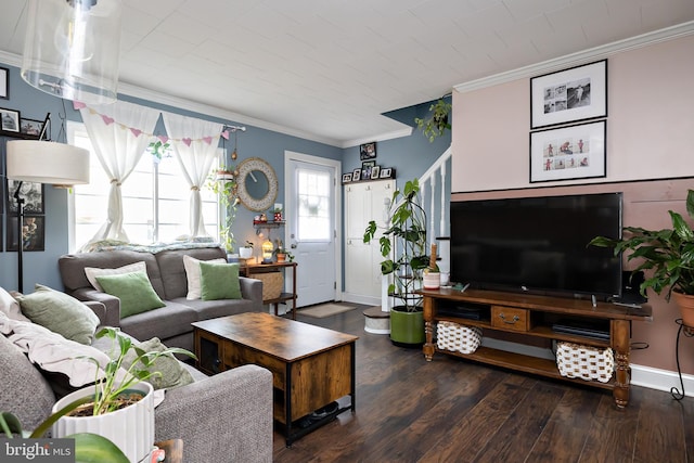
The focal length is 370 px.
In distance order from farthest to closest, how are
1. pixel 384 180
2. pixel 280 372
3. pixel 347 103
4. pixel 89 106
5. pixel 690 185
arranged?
pixel 384 180 → pixel 347 103 → pixel 89 106 → pixel 690 185 → pixel 280 372

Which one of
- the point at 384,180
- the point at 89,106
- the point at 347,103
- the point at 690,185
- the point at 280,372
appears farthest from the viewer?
the point at 384,180

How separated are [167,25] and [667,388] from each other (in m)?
4.34

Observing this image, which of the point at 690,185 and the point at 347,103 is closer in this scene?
the point at 690,185

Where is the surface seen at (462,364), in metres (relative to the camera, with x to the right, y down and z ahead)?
(0.98, 1.13, 3.15)

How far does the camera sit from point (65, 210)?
3.31m

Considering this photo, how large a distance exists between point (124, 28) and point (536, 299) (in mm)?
3605

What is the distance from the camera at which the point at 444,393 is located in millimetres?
2602

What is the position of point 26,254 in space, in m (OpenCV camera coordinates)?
(-2.68, 0.19, 3.10)

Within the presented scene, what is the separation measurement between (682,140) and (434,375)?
246cm

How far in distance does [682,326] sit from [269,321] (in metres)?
2.93

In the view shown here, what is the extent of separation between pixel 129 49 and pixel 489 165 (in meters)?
3.18

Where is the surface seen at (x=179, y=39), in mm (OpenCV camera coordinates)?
(-1242, -1423, 2748)

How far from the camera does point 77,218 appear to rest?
3.41 m

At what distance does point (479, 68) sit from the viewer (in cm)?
325

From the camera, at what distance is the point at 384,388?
2.67 metres

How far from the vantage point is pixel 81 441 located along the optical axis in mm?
558

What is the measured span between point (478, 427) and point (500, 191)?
205 centimetres

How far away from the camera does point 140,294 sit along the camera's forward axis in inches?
121

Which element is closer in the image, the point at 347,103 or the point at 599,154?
the point at 599,154

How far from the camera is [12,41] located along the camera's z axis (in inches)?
111

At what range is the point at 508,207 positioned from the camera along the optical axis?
3145 mm

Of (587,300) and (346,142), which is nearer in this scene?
(587,300)
